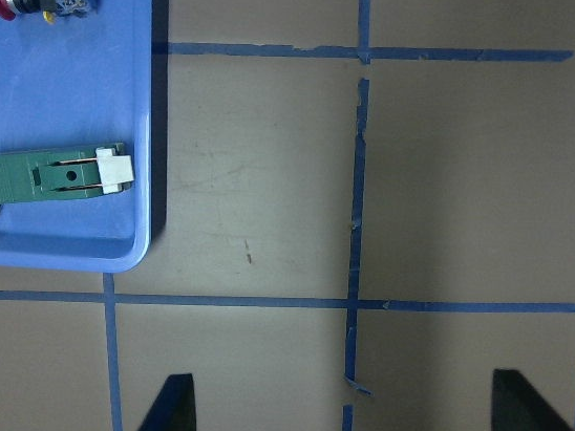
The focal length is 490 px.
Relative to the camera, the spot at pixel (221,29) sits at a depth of 42.8 cm.
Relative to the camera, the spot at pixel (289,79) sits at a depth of 43.4 cm.
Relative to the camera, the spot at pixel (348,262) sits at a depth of 47.1 cm.
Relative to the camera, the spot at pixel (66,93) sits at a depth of 44.4 cm.
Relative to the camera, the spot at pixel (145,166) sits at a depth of 42.6 cm.
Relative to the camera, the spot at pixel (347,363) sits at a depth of 49.4 cm.
